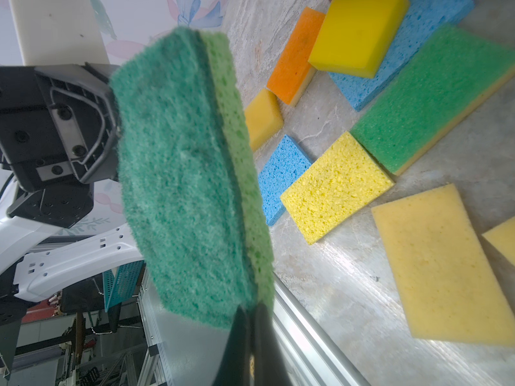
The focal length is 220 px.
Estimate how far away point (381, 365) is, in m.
0.230
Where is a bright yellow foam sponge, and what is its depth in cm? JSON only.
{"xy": [457, 308], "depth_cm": 17.7}
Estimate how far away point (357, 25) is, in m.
0.237
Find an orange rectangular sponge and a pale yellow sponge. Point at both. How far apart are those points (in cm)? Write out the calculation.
Orange rectangular sponge: pixel (293, 73), depth: about 32.8 cm
Pale yellow sponge: pixel (345, 180), depth: about 25.5 cm
Difference in the image plane: about 16.3 cm
Depth difference = 32.8 - 25.5 = 7.3 cm
Straight-line distance = sqrt(difference in the image plane^2 + depth difference^2) = sqrt(16.3^2 + 7.3^2) = 17.9 cm
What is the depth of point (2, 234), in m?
0.244
